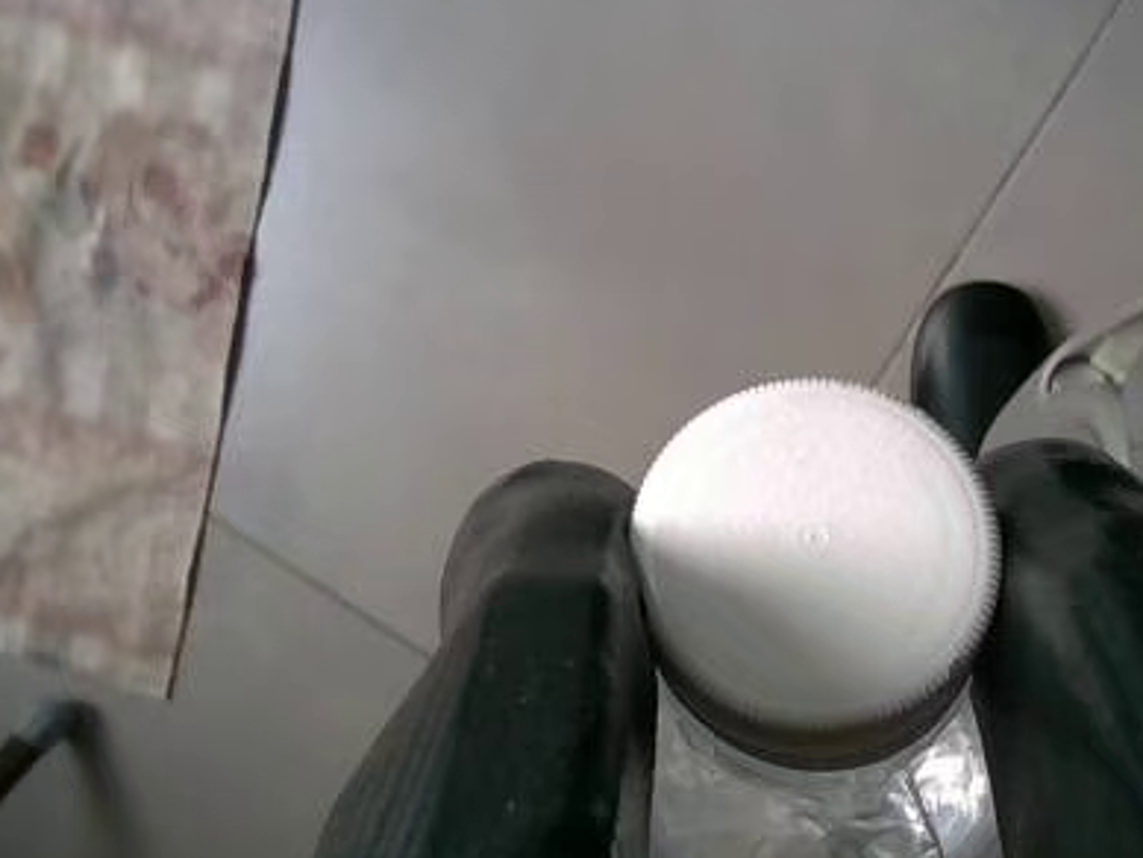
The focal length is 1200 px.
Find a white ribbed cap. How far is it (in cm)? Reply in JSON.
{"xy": [815, 524], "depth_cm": 8.5}
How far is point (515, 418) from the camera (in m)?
0.672
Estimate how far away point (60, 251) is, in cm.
69.3
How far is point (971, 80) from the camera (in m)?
0.612
